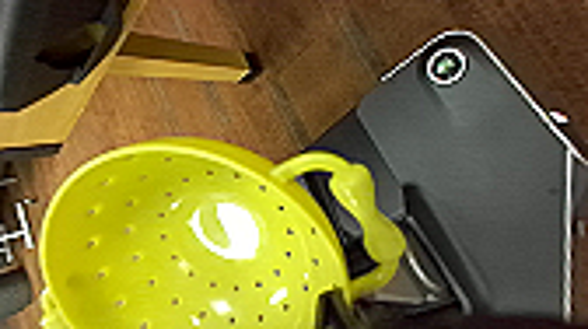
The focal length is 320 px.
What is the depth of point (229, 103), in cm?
121.1
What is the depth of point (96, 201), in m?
0.141
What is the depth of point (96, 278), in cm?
14.6
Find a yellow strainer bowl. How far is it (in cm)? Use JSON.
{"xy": [190, 243], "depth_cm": 16.4}
